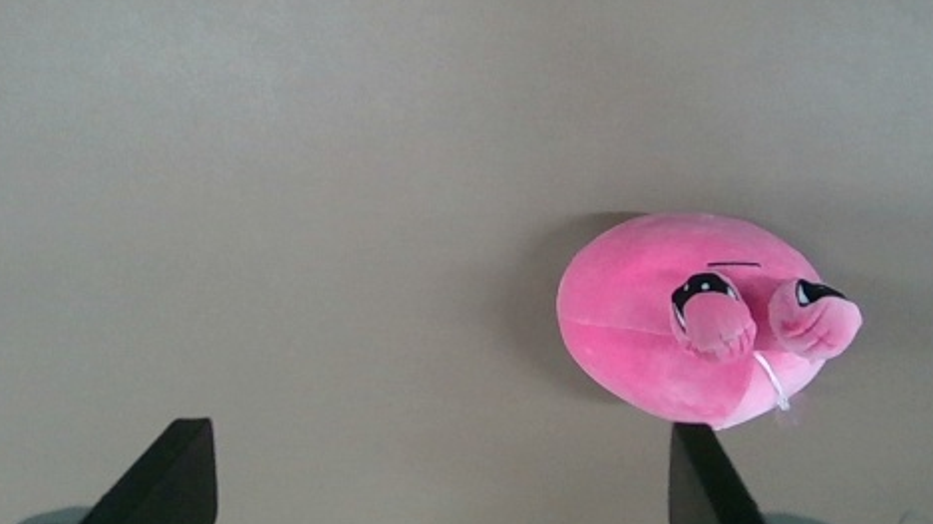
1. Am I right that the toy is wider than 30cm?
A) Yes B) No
B) No
